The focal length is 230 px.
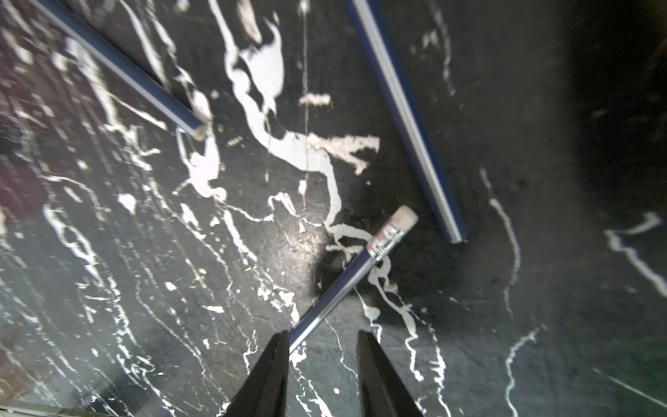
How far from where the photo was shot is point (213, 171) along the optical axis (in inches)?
3.97

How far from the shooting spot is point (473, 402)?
10.4 cm

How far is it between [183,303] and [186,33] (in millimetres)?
132

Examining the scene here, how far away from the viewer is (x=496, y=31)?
59 millimetres

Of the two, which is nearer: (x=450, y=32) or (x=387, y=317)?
(x=450, y=32)

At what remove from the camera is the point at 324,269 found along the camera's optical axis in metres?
0.102

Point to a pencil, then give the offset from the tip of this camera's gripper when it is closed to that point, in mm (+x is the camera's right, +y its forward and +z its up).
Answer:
[356,267], offset (12, -2, 30)

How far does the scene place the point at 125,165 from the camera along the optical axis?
0.115m

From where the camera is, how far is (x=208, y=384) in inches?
6.70

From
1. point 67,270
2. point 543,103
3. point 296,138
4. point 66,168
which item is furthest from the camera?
point 67,270

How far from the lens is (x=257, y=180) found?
0.096m

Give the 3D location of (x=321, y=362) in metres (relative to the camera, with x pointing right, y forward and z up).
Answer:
(-0.001, 0.125, -0.075)

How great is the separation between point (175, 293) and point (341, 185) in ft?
0.407

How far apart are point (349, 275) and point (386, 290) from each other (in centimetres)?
1.6

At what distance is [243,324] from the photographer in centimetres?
13.3

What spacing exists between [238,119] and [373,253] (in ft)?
0.229

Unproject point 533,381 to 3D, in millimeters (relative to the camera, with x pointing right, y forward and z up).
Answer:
(83, 91, -62)

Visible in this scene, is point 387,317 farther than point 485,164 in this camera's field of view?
Yes
